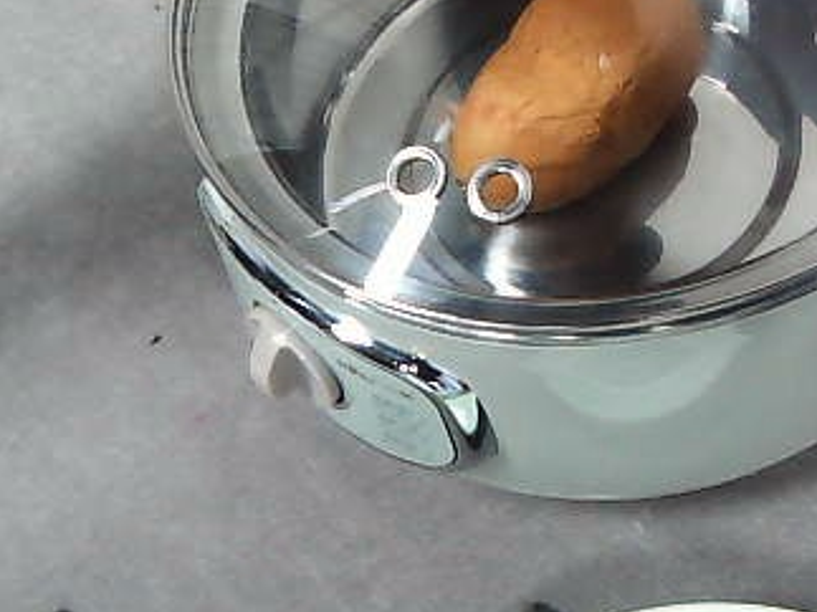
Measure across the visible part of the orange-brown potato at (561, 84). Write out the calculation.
Real size: about 5.8 cm
Opposite edges: (507, 38), (642, 153)
Apparent size = sqrt((642 - 507)^2 + (153 - 38)^2) = 177 px
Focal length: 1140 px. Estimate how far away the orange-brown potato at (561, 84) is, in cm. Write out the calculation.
Depth = focal length * real size / apparent size = 1140 * 5.8 / 177 = 37.4 cm
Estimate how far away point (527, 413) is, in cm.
31.5
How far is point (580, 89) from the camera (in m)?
0.350
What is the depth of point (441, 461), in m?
0.346
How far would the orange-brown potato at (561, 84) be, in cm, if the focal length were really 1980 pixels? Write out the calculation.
Depth = focal length * real size / apparent size = 1980 * 5.8 / 177 = 64.9 cm
